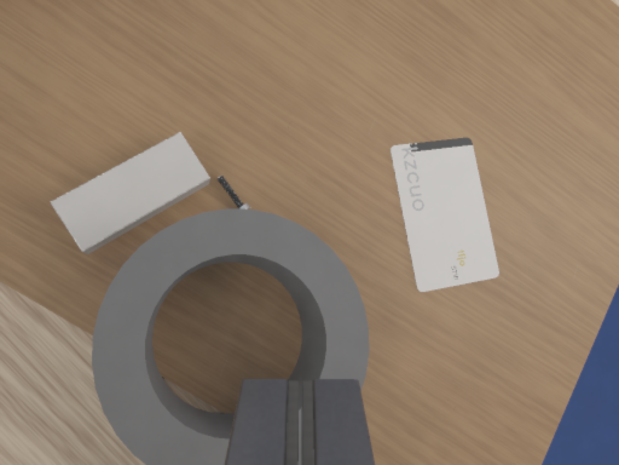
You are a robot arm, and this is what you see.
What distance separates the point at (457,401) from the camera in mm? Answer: around 283mm
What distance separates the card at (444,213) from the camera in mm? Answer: around 295mm
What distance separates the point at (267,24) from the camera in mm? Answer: around 284mm
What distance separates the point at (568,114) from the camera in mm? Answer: around 326mm
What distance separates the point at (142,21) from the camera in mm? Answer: around 267mm
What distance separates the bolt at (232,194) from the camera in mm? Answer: around 262mm
